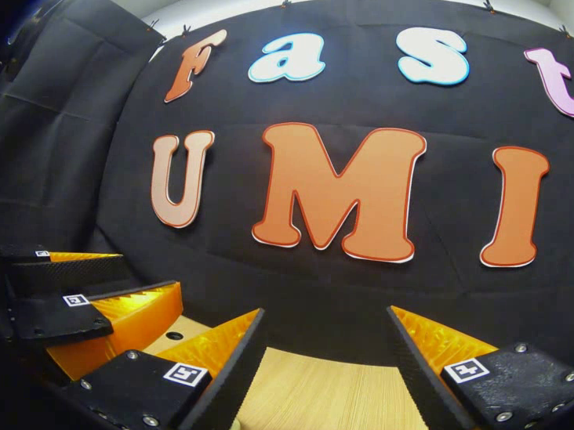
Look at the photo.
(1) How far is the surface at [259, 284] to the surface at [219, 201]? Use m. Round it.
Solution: roughly 0.24 metres
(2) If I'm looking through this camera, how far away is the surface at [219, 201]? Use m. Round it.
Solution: roughly 0.60 metres
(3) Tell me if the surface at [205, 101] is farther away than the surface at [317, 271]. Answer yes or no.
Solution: yes
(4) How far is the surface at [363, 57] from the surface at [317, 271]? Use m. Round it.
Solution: roughly 0.58 metres
